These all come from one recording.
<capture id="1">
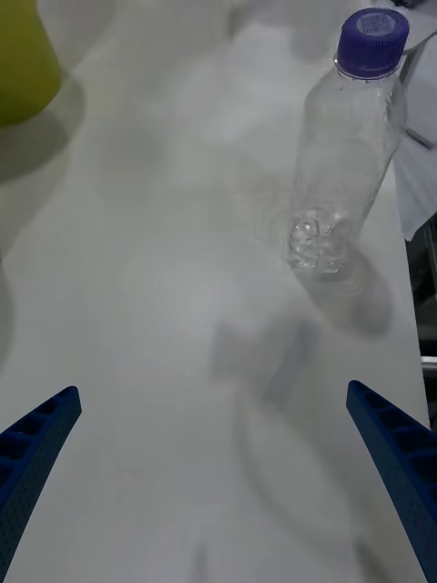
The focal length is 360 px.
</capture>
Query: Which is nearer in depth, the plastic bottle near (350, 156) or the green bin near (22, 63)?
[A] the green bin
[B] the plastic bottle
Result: [B]
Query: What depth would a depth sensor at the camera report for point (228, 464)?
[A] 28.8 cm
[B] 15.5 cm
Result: [A]
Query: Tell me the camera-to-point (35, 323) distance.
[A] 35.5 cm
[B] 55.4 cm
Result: [A]
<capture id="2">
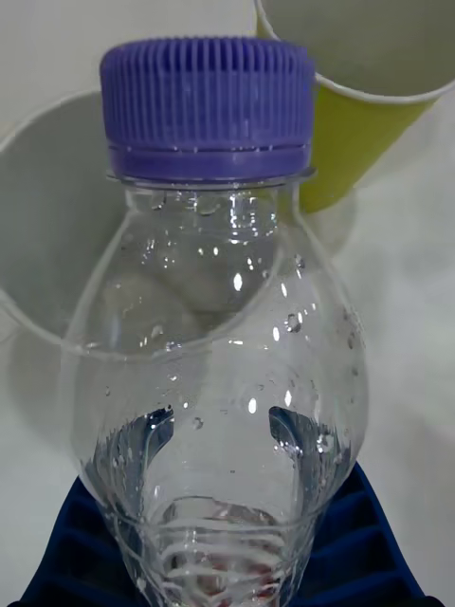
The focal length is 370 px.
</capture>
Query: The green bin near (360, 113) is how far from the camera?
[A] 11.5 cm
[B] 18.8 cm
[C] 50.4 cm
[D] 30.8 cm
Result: [D]
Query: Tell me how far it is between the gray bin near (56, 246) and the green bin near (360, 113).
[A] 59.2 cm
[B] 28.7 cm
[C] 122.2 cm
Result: [B]
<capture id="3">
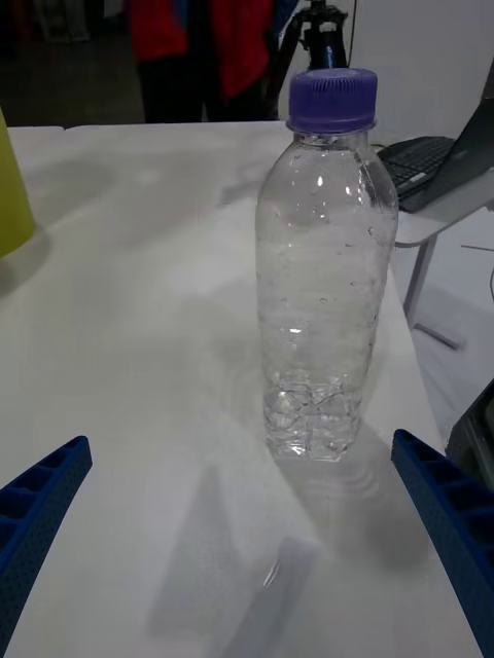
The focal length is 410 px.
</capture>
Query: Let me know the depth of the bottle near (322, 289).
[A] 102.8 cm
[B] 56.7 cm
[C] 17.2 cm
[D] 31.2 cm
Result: [C]
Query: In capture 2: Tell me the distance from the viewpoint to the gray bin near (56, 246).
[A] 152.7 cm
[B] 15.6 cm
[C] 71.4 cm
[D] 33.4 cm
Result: [D]
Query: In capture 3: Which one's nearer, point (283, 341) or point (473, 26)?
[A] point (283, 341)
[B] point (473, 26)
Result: [A]
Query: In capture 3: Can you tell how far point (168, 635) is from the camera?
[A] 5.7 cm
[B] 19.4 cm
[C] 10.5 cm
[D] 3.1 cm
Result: [B]
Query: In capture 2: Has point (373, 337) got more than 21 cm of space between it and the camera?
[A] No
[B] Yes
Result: [B]
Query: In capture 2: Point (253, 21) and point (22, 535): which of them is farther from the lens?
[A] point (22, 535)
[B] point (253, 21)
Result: [B]
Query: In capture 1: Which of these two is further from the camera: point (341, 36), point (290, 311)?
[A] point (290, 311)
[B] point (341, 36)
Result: [A]
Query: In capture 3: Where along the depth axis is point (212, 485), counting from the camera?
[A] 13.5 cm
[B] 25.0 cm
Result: [B]
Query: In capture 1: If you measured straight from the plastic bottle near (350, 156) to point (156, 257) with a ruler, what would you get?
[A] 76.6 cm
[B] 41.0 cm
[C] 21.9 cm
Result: [C]
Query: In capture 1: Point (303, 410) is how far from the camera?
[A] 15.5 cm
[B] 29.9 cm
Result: [B]
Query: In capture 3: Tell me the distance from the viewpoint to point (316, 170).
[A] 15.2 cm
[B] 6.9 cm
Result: [A]
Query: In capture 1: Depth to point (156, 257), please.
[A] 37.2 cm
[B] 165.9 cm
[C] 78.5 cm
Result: [A]
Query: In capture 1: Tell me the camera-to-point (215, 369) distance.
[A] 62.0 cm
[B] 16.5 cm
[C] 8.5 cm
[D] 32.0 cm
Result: [D]
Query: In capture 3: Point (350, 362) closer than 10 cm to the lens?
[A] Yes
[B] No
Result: [B]
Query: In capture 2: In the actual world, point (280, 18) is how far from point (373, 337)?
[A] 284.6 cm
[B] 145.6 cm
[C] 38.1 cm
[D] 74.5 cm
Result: [C]
